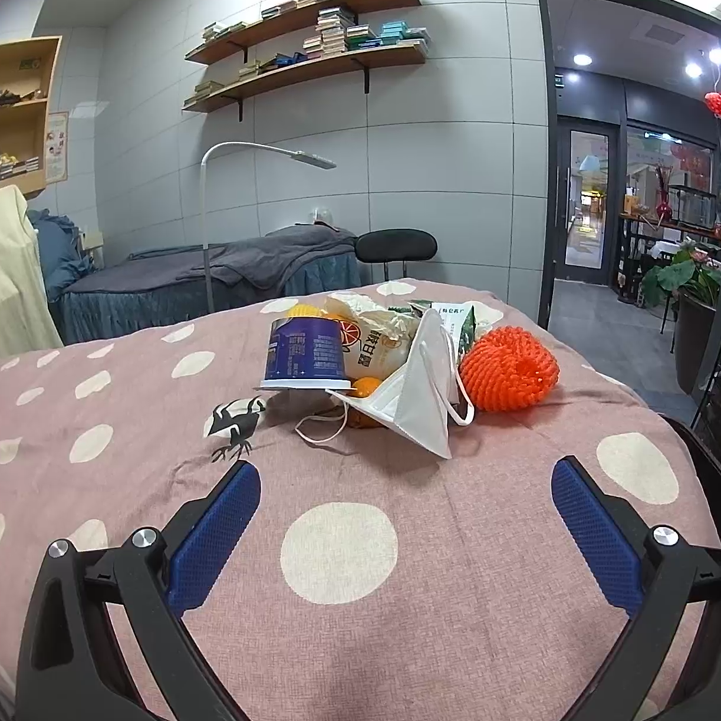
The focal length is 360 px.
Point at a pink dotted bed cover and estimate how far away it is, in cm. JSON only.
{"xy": [394, 584], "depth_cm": 15.4}
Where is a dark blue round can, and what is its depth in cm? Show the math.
Pixel: (306, 355)
Opposite edges: (268, 352), (343, 353)
Size in pixels = sqrt((343 - 268)^2 + (353 - 352)^2) = 75 px
True size: about 6.5 cm
Depth = focal length * true size / size in pixels = 360 * 6.5 / 75 = 31.2 cm
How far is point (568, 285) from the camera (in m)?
3.995
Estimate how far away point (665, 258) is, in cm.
279.8
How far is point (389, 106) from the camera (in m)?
1.219
